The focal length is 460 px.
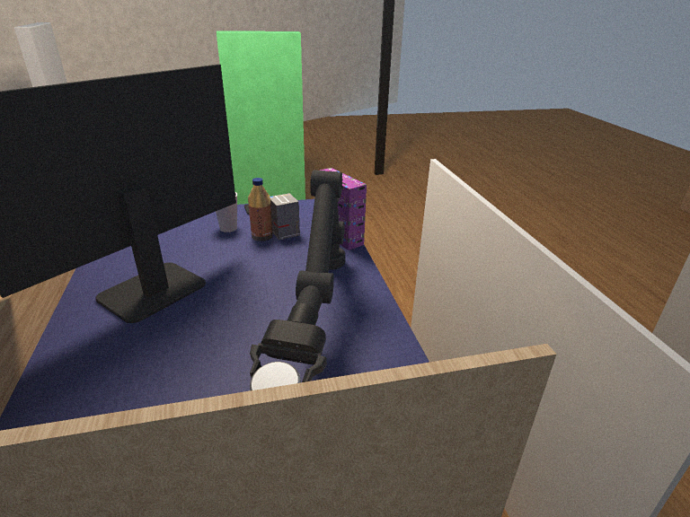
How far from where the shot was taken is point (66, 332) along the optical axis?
101.4cm

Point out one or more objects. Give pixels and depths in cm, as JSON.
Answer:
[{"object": "box", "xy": [285, 216], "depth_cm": 137.5}, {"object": "monitor", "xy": [106, 179], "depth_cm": 96.4}, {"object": "bottle", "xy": [260, 212], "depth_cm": 134.6}]

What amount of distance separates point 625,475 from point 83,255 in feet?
4.006

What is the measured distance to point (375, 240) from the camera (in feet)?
9.698

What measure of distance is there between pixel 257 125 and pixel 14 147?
210.6 centimetres

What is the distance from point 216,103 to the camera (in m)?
1.123

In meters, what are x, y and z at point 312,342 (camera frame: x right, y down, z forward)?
(-0.058, 0.149, 0.808)

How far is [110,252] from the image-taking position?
40.30 inches

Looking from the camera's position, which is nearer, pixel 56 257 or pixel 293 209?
pixel 56 257

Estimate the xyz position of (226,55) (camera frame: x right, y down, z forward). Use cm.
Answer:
(-66.8, -115.1, 259.4)

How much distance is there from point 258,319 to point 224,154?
17.64 inches

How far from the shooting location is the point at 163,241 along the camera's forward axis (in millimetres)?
1380

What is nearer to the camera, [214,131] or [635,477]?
[635,477]

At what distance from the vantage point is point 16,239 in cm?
86.3

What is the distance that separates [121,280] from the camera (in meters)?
1.196

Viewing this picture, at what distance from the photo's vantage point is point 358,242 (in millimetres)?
1369

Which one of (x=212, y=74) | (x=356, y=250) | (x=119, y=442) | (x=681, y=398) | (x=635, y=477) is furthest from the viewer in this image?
(x=356, y=250)

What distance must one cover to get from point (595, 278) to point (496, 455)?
7.627ft
